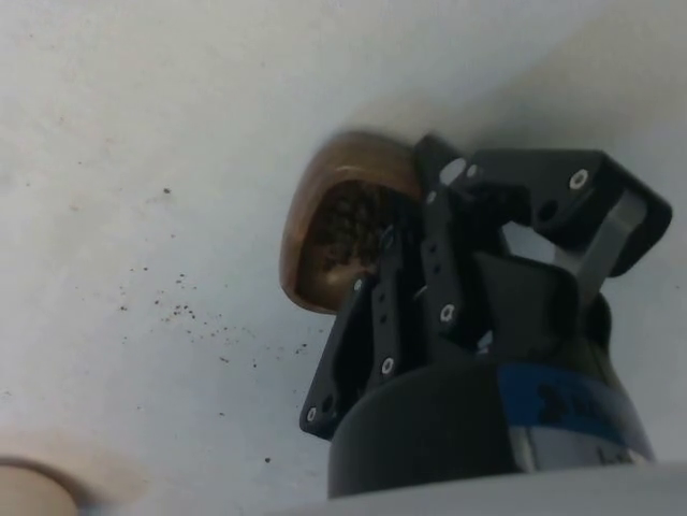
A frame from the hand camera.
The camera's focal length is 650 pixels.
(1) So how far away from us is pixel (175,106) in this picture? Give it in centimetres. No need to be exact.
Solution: 25 cm
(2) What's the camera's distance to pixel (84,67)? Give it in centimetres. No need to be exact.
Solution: 25 cm
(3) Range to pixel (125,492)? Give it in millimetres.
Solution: 517 mm
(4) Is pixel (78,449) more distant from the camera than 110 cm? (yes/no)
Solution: no
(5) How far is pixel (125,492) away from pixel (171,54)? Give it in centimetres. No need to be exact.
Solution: 39 cm
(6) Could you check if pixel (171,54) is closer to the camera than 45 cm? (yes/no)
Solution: yes
